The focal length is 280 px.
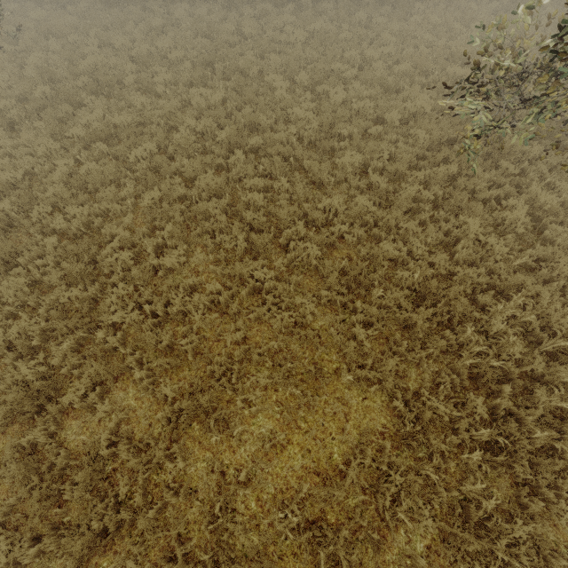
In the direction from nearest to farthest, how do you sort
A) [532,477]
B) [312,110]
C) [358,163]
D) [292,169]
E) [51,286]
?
[532,477] < [51,286] < [358,163] < [292,169] < [312,110]

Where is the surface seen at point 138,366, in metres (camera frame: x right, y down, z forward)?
(-2.76, 1.56, 5.40)

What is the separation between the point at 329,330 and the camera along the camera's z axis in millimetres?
5711

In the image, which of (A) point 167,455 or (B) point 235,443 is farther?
(A) point 167,455

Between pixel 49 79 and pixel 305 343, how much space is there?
13.8 meters

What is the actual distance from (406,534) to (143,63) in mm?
15891

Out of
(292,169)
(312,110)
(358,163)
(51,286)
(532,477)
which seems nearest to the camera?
(532,477)

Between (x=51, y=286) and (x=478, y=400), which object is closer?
(x=478, y=400)

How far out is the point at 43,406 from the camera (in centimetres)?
522

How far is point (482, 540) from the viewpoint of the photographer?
4086mm

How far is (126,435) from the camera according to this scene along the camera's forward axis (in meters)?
4.74

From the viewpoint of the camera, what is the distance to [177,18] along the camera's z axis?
13.7 meters

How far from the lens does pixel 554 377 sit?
4988mm

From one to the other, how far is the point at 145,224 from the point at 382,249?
225 inches

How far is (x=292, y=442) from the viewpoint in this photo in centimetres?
486

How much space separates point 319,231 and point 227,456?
17.2 feet

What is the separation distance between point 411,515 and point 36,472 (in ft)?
19.0

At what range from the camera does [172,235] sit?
273 inches

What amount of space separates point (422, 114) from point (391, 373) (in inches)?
364

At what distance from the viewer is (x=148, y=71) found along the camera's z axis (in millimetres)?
10984

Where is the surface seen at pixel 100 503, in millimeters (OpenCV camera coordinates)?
(-2803, 3360, 4344)

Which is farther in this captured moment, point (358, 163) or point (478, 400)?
point (358, 163)

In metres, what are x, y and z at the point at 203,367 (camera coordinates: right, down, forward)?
(-1.56, 1.63, 5.53)
